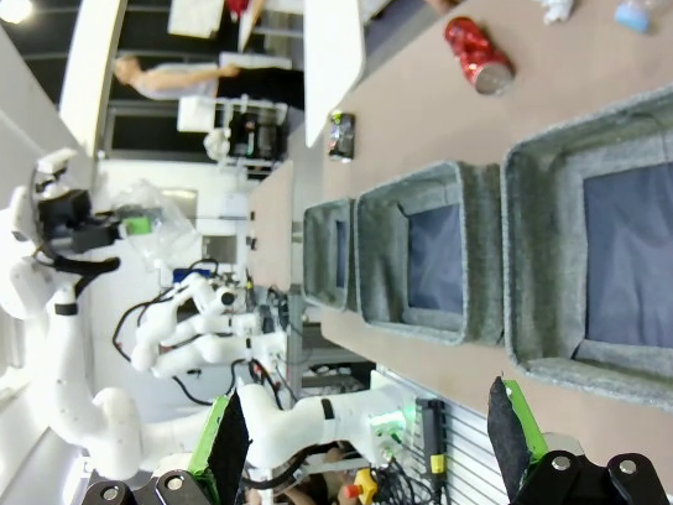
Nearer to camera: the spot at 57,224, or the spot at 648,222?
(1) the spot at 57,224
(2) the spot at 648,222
(2) the spot at 648,222
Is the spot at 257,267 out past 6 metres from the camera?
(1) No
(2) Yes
(1) No
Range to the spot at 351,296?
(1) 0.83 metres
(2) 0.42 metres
(1) 0.83 metres
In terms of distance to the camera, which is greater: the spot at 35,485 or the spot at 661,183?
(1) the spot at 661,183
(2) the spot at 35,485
(2) the spot at 35,485
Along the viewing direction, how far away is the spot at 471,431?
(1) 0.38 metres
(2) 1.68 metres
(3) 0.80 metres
(3) 0.80 metres
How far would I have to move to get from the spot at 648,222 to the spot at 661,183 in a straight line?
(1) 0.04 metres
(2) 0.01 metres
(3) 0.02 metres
(1) 0.04 metres
